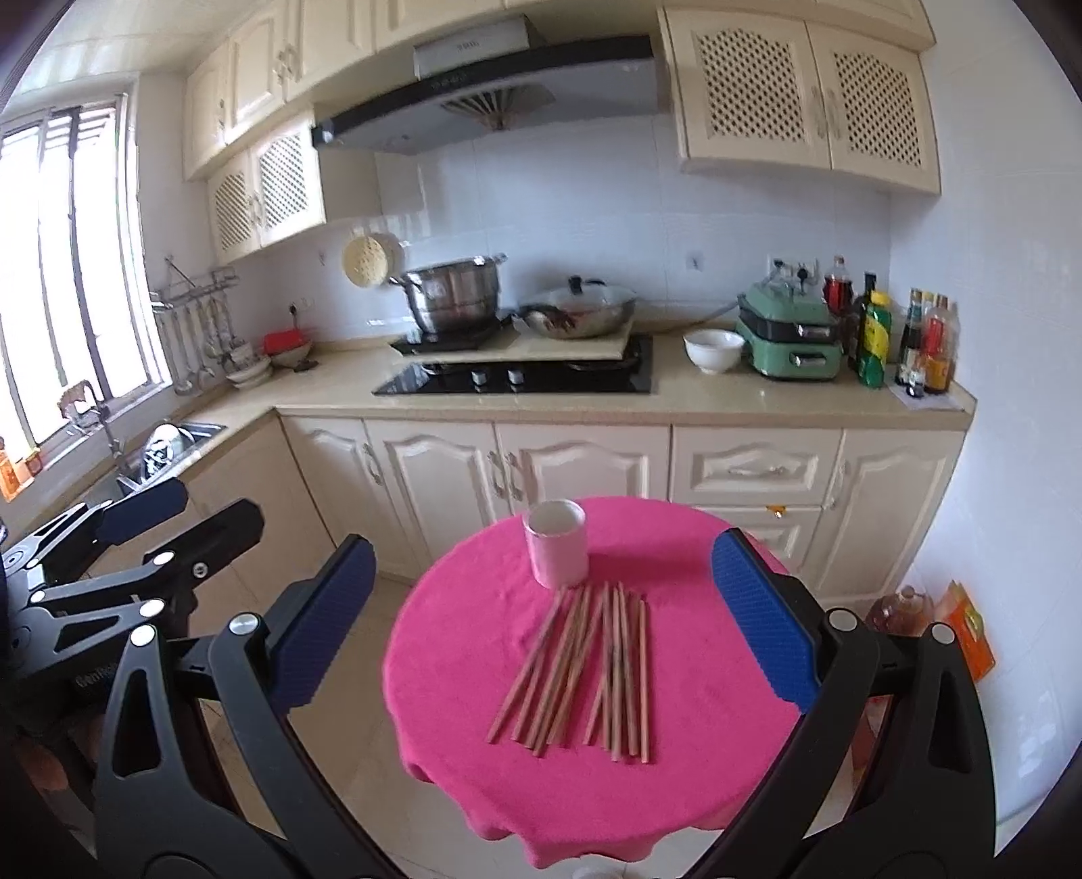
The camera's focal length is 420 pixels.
Give the depth of the cup relative to the camera. Reply in plain English. Answer: The cup lies at roughly 527 mm from the camera.
Set the gripper width for the cup: how wide is it? Reply in plain English. Answer: A gripper closing on the cup needs an opening of about 80 mm.
Which is farther away in this picture, the chopsticks or the cloth? Reply in plain English. Answer: For the chopsticks versus the cloth, the deeper object is the chopsticks.
